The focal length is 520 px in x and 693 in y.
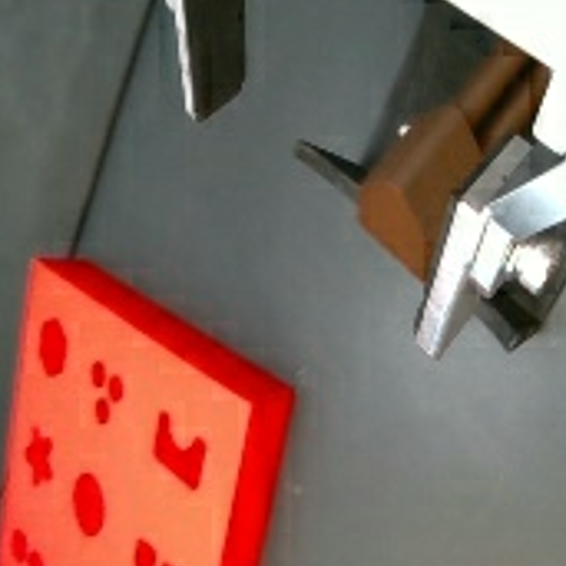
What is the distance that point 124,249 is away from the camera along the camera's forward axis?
42.9 centimetres

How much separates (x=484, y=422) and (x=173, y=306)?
23.2cm

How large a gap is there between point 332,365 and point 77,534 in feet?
0.729

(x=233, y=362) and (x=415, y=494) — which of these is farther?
(x=233, y=362)

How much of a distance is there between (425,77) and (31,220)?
1.102ft

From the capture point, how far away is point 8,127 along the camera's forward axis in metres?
0.415

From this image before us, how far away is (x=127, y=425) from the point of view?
35.5 centimetres

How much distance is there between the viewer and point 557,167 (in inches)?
3.65

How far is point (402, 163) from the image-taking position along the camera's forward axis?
21.0 cm

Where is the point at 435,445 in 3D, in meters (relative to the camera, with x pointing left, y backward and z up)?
(-0.086, -0.291, -0.069)

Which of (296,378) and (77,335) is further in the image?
(77,335)

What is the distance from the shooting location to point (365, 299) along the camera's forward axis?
12.33 inches

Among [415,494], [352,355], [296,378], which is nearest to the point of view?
[415,494]

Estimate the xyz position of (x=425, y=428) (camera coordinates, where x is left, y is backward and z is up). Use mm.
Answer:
(-81, -294, -62)

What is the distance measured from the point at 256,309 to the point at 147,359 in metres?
0.077

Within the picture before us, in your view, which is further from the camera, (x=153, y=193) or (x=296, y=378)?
(x=153, y=193)

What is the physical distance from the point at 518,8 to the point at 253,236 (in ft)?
0.951

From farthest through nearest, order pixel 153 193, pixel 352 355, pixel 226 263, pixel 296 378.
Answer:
pixel 153 193
pixel 226 263
pixel 296 378
pixel 352 355

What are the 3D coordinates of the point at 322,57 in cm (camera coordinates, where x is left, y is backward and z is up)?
(-2.5, -32.8, 10.6)

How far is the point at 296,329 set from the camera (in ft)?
1.115

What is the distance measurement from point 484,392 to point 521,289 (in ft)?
0.151

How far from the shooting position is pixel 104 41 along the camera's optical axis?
1.328 feet

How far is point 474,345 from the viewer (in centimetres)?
27.9
